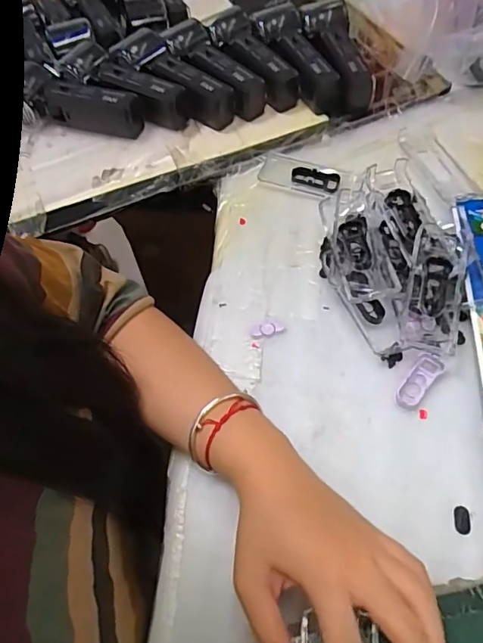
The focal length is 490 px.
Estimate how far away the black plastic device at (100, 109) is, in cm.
54.1
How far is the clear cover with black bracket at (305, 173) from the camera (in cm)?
50.3
